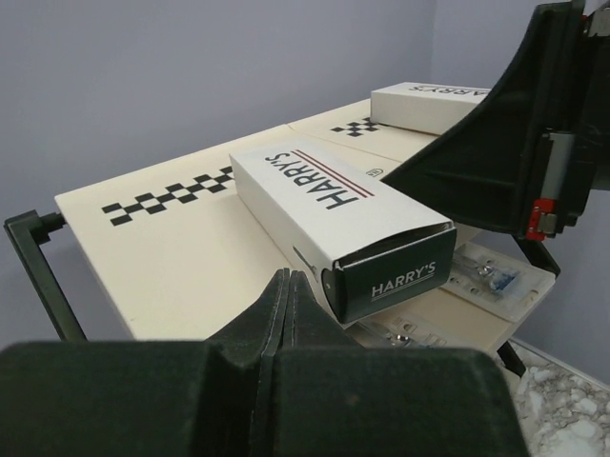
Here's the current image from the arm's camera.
Q1. need distance point [518, 188] to point [256, 35]
Measure in centimeters. Tell me briefly.
A1. 33.9 cm

Q2. From the camera, how far is point [346, 95] (centimeters)? Tell me briefly.
A2. 52.3 cm, roughly.

Q3. is the camera less than 24 cm away from point [256, 35]
A3. Nope

Q4. Tell me how far into the scene point [44, 146] sits, measured from the camera. Measure in centimeters. Answer in a sentence.
A4. Its depth is about 31.3 cm.

